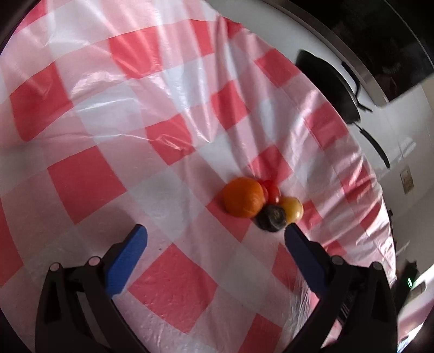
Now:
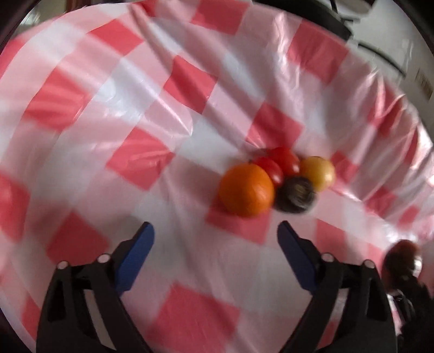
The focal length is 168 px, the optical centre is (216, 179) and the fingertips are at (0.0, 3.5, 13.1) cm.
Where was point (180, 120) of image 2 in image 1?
[209, 128]
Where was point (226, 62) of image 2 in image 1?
[262, 104]
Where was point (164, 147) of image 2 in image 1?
[190, 140]
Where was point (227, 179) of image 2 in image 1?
[232, 184]
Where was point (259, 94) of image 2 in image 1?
[273, 137]
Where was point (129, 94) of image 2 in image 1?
[188, 87]
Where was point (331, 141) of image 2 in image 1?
[308, 191]
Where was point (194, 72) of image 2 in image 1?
[236, 99]
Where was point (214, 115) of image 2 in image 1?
[235, 137]
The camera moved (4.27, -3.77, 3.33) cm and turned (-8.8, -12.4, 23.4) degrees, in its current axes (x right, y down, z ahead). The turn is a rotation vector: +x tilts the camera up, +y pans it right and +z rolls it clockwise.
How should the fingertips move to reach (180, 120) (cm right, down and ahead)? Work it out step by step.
Same point in image 1: (209, 128)
Lens distortion: small
With the camera's turn undone = (209, 128) rotated by (8.8, 12.4, -23.4) degrees = (219, 99)
Parallax in x = 219 - 180 = 39 px
Pixels from centre = 219 - 216 = 3 px
Depth = (focal length * move right - pixels from centre * move ahead) / parallax = (168 * 4.27 - 3 * 3.33) / 39 = (717.36 - 9.99) / 39 = 707.37 / 39 = 18.1 cm
Right of the camera ~ -4.1 cm
Down from the camera ~ -6.7 cm
From the fingertips = (right, down, depth) - fingertips = (-4.1, -6.7, 18.1) - (0.0, 3.5, 13.1) = (-4.1, -10.2, 5.0) cm
Is that point where the fingertips would close? no
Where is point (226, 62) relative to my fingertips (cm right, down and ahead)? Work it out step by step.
Same point in image 1: (262, 104)
Lens distortion: significant, but it mostly cancels in the depth
With the camera's turn undone = (262, 104) rotated by (8.8, 12.4, -23.4) degrees = (263, 41)
Parallax in x = 263 - 226 = 37 px
Pixels from centre = 263 - 216 = 47 px
Depth = (focal length * move right - pixels from centre * move ahead) / parallax = (168 * 4.27 - 47 * 3.33) / 37 = (717.36 - 156.51) / 37 = 560.85 / 37 = 15.2 cm
Right of the camera ~ 1.1 cm
Down from the camera ~ -13.0 cm
From the fingertips = (right, down, depth) - fingertips = (1.1, -13.0, 15.2) - (0.0, 3.5, 13.1) = (1.1, -16.5, 2.1) cm
Is that point where the fingertips would close? no
